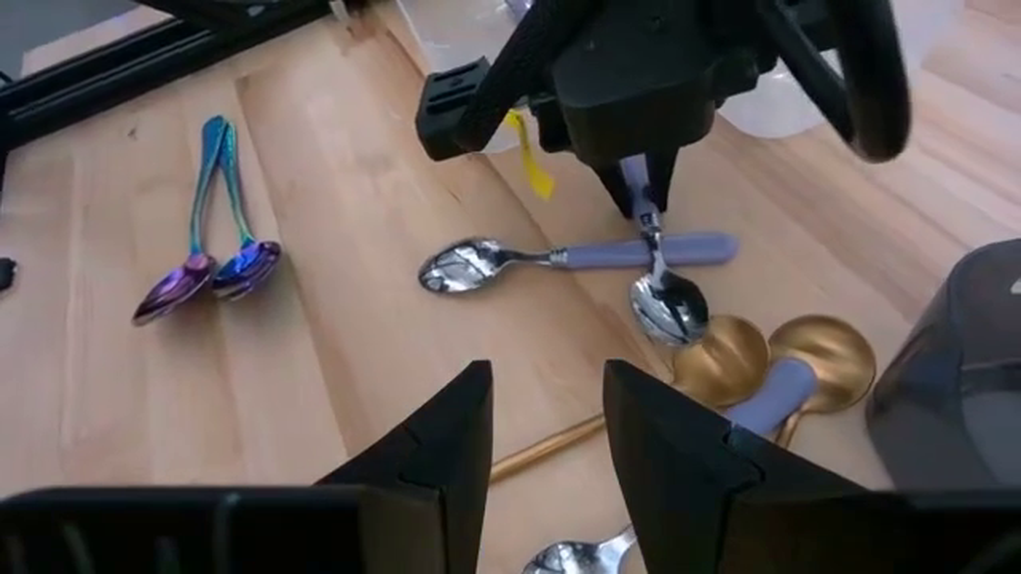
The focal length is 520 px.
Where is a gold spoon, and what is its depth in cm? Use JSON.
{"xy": [817, 340], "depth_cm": 22.0}
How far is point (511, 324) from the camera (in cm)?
26.5
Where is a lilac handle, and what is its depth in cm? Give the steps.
Position in the image: (760, 413)
Edges: (763, 386), (790, 413)
Apparent size = √((790 - 763)² + (413 - 386)²) = 38 px
Actual size ≈ 1.5 cm
Depth = focal length × actual size / apparent size = 520 × 1.5 / 38 = 20.5 cm
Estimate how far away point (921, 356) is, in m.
0.172
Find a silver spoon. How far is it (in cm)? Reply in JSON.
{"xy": [466, 265], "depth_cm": 28.2}
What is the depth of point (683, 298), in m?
0.240
